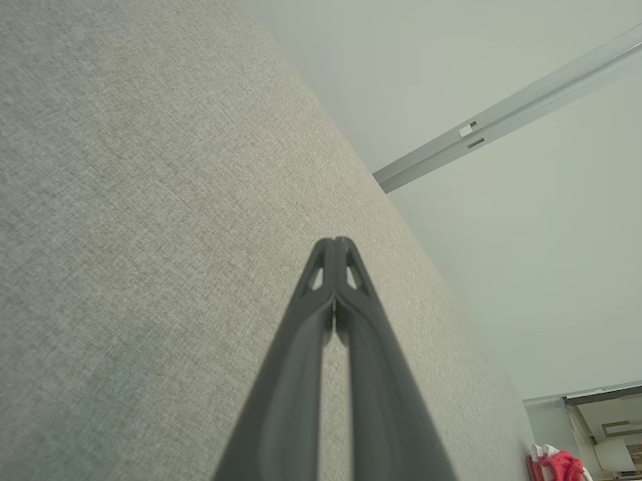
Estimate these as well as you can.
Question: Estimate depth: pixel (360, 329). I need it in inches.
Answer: 2.7 in or so.

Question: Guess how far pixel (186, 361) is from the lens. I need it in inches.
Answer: 5.8 in, roughly.

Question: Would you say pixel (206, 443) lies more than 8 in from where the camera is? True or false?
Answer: false

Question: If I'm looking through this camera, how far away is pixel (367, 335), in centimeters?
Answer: Roughly 6.8 cm from the viewpoint.

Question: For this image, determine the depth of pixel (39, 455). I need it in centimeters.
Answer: It's 10.4 cm away.

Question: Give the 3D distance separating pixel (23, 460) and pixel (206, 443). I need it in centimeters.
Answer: 6.5 cm

